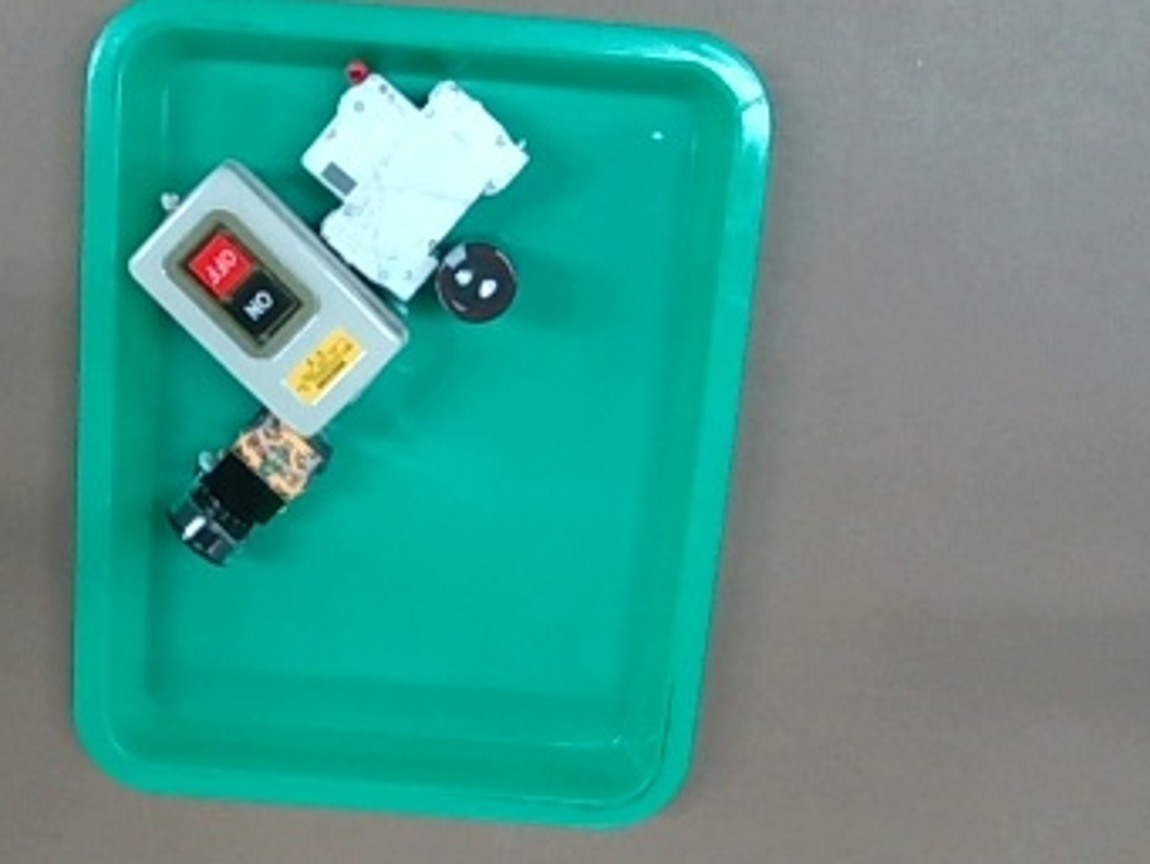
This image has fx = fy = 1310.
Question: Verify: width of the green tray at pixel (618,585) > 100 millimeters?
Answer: Yes.

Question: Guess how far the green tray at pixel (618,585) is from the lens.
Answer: I'd estimate 0.568 meters.

